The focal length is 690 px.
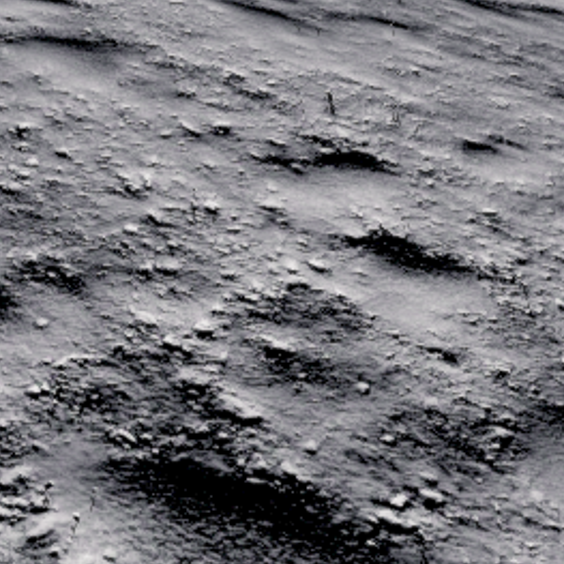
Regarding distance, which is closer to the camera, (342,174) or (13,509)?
(13,509)

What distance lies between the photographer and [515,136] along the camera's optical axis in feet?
19.5

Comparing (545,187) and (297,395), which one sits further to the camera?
(545,187)

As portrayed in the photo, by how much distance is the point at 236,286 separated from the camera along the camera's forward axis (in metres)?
3.19

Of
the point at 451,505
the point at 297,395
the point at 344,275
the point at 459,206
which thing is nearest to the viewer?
the point at 451,505

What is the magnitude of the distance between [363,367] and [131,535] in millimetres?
1282

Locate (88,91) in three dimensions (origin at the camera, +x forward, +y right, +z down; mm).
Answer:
(4374, -1301, -1289)

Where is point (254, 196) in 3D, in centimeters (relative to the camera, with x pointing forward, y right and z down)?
(388, -18, -50)

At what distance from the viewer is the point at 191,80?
4990mm

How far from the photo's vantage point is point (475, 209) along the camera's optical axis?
456 centimetres

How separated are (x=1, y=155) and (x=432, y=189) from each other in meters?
2.70

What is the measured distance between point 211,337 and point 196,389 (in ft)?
0.99

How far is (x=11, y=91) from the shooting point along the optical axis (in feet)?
13.4

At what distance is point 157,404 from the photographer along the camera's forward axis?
251 cm

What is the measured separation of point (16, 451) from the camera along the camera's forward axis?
2.16 meters

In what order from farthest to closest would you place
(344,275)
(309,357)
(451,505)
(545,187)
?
1. (545,187)
2. (344,275)
3. (309,357)
4. (451,505)

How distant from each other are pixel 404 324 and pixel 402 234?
0.82 m

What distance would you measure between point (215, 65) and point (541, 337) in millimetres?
3204

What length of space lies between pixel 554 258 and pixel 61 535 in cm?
331

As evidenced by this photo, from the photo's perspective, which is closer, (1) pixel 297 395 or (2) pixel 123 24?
(1) pixel 297 395

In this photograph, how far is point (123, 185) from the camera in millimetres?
3587

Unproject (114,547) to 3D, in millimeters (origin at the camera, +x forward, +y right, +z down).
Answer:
(2033, -502, 773)

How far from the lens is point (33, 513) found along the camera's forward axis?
2.02 meters
